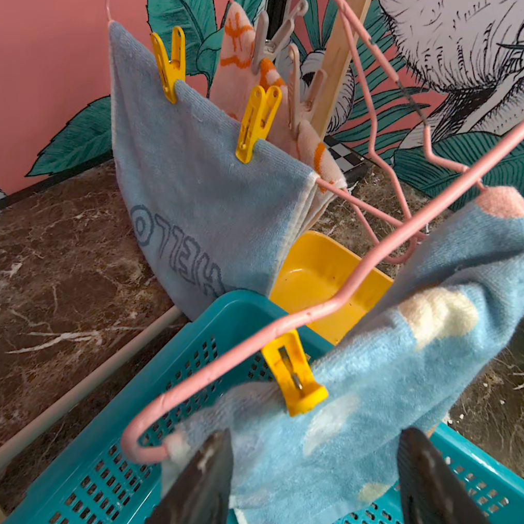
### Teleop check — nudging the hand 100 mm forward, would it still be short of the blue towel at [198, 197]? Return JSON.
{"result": true}

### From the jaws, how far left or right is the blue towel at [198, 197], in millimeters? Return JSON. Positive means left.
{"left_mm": 106}

